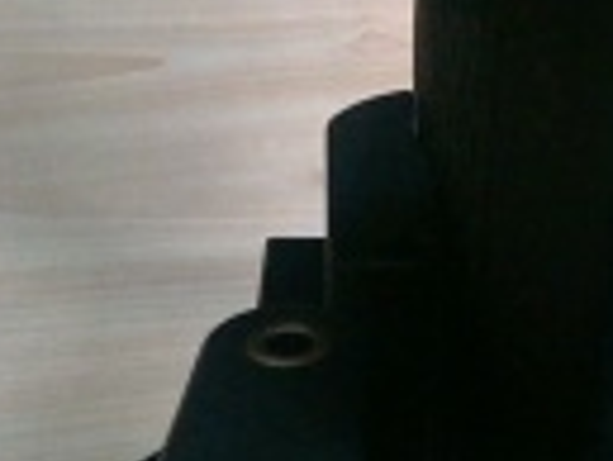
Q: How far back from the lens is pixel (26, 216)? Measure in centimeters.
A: 26.6 centimeters, roughly.
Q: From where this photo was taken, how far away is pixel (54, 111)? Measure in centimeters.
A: Maybe 29.1 centimeters.
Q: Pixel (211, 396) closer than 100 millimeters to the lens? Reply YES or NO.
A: YES
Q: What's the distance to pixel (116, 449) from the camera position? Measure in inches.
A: That's 9.1 inches.
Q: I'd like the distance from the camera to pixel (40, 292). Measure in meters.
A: Depth: 0.252 meters.
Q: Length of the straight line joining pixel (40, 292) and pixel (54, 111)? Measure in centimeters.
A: That's roughly 6.3 centimeters.
